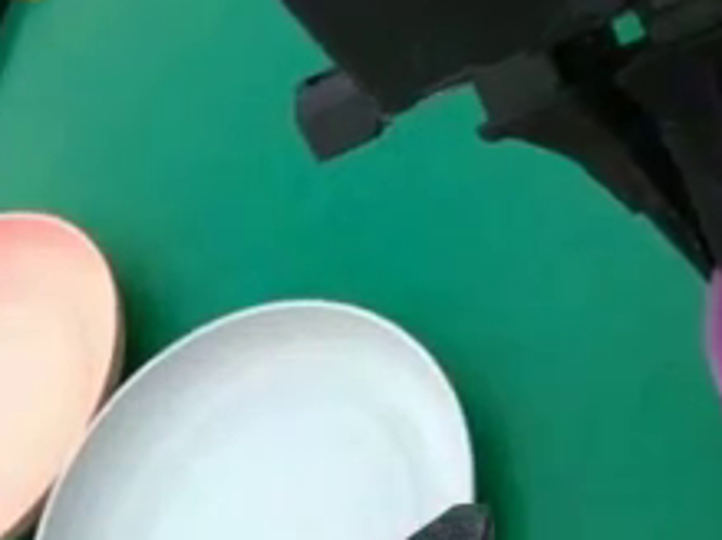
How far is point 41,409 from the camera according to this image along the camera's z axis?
0.539 m

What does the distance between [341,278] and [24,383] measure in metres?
0.166

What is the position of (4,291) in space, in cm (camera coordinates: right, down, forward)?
(-17.3, 1.3, 58.5)

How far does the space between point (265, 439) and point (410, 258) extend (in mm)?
102

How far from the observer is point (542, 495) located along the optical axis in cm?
39.3

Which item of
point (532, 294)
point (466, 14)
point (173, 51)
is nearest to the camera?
point (466, 14)

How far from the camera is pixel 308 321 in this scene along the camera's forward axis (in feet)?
1.531

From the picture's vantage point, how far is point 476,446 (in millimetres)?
419

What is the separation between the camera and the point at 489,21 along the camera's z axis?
20.7 centimetres

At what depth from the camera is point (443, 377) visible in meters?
0.415

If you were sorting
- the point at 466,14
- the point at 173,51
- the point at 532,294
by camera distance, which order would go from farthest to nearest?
the point at 173,51 > the point at 532,294 > the point at 466,14

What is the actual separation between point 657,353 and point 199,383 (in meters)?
0.200

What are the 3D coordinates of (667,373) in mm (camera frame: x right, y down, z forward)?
(117, 39, 395)

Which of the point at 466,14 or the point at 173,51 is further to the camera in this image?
the point at 173,51

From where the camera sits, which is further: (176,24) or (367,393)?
(176,24)

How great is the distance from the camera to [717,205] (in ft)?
0.833

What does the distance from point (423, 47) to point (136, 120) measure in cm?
44.3

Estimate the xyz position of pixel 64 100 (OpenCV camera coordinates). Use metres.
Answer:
(-0.164, -0.095, 0.675)

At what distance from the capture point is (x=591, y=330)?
16.60 inches

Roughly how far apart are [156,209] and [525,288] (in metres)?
0.221

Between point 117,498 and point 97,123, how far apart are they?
25.4cm

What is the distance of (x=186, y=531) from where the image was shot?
0.454 metres
